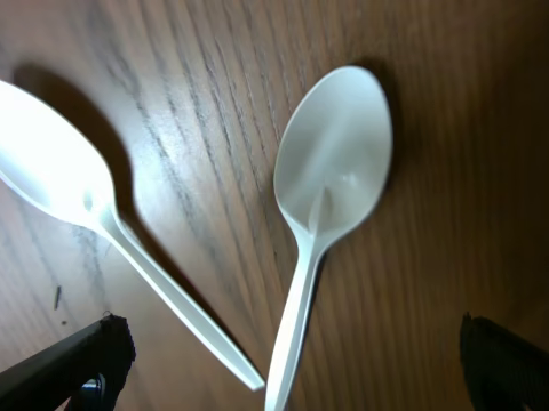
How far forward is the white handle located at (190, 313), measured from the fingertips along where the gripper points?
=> About 2 in
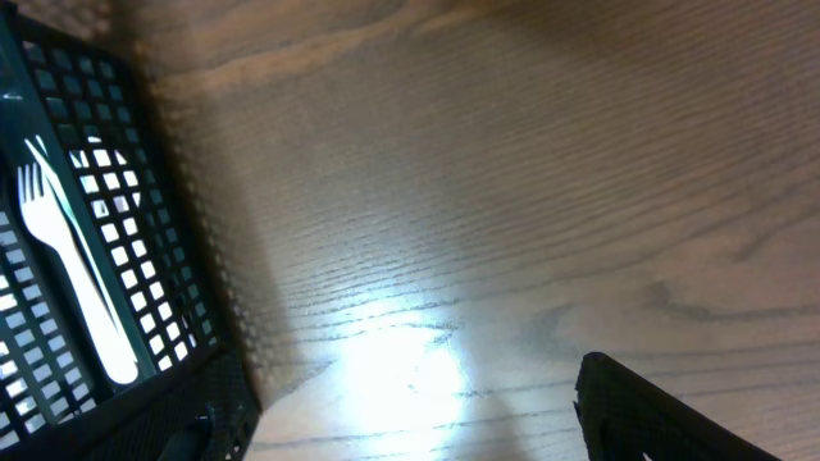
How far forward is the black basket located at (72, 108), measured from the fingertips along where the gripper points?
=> About 5 in
